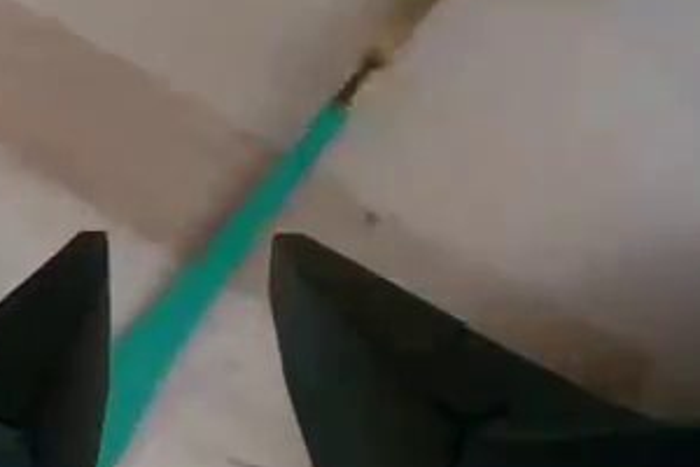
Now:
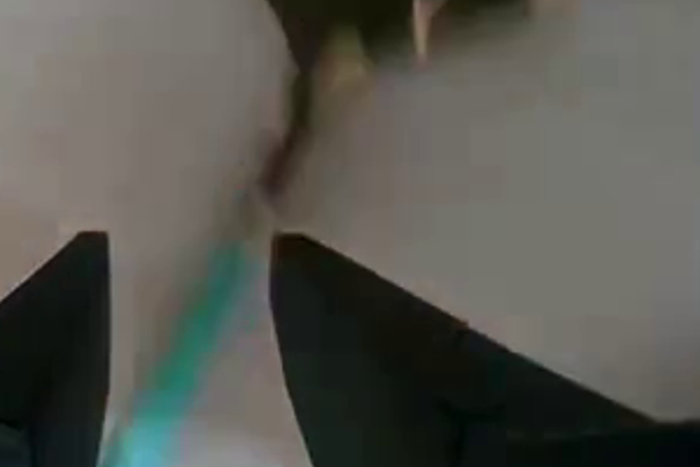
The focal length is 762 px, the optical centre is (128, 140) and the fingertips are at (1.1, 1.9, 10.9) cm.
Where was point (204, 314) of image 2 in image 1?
[275, 185]
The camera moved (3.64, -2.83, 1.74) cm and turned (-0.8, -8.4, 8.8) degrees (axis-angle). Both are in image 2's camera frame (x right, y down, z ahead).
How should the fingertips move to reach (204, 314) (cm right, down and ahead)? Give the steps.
Same point in image 1: (275, 185)
Lens distortion: small
With the camera's turn undone = (275, 185) rotated by (0.8, 8.4, -8.8) degrees = (399, 143)
Disparity in x = 399 - 204 = 195 px
Pixels from centre = 399 - 128 = 271 px
Depth = (focal length · move right - pixels from centre · move ahead) / disparity = (762 · 3.64 - 271 · 1.74) / 195 = (2773.68 - 471.54) / 195 = 2302.14 / 195 = 11.8 cm
Right of the camera = (x - centre x) · depth / focal length = (204 - 128) · 11.8 / 762 = 1.2 cm
Down from the camera = (y - centre y) · depth / focal length = (314 - 140) · 11.8 / 762 = 2.7 cm
From the fingertips = (right, down, depth) - fingertips = (1.2, 2.7, 11.8) - (1.1, 1.9, 10.9) = (0.1, 0.8, 0.9) cm
Between the fingers? maybe
